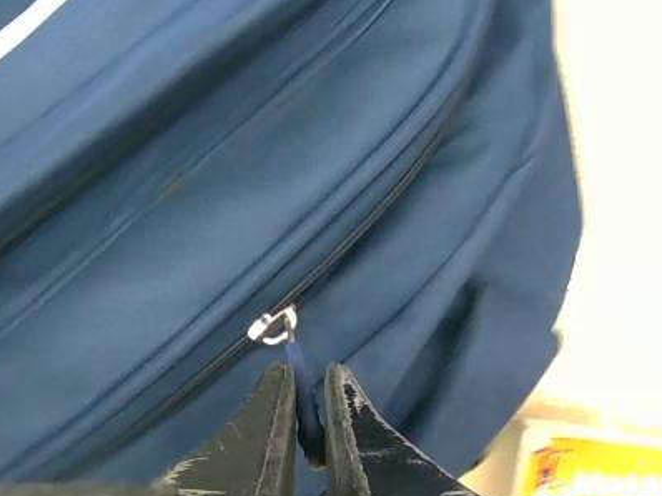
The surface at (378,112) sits 17.8 cm from the camera.
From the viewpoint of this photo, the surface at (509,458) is 24.1 cm away.
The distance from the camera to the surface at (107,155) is 16.4 cm.
